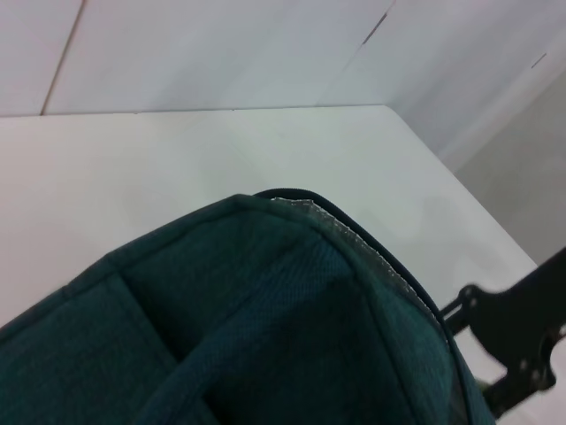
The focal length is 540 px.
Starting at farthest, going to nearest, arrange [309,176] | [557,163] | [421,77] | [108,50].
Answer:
[557,163]
[421,77]
[309,176]
[108,50]

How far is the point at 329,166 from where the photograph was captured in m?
0.65

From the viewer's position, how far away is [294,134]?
2.141 feet

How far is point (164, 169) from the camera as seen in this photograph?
479 millimetres

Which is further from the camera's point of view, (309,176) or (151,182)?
(309,176)

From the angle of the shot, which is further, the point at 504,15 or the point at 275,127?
the point at 504,15

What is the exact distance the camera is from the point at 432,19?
0.72m

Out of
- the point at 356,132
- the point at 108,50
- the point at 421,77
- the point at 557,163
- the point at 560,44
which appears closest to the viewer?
the point at 108,50

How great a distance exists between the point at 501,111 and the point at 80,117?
122.6 cm

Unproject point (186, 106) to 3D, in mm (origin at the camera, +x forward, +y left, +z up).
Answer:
(547, 92, 110)

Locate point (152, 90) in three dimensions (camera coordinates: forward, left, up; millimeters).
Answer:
(495, 114, 114)

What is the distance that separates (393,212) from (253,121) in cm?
20.5

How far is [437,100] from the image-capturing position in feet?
3.32

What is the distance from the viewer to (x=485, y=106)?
49.95 inches

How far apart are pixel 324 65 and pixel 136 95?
0.25 m

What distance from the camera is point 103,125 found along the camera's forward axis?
47.1 centimetres

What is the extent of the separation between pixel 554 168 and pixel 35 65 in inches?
59.63

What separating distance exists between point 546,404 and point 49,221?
53.0 centimetres

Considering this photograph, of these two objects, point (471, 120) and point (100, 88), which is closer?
point (100, 88)

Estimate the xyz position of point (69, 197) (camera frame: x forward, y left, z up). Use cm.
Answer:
(40.2, 15.4, 1.3)

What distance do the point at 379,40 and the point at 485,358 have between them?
39.7 centimetres

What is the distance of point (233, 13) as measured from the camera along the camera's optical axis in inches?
18.65

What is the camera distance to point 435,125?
1.15 meters
